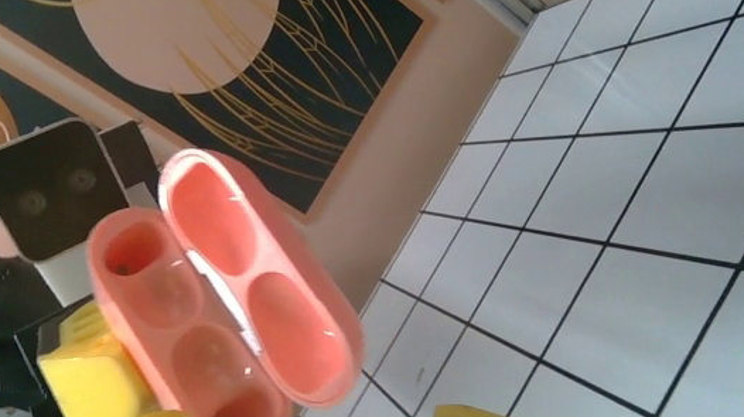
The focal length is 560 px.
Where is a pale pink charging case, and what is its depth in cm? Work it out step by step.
Pixel: (235, 324)
Edges: (152, 209), (291, 404)
Apparent size = √((291 − 152)² + (404 − 209)²) = 239 px
Real size ≈ 5.1 cm
Depth = focal length × real size ÷ apparent size = 560 × 5.1 ÷ 239 = 11.9 cm
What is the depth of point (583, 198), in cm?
46.2
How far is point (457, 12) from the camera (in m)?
0.76
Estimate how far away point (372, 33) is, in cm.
73.7
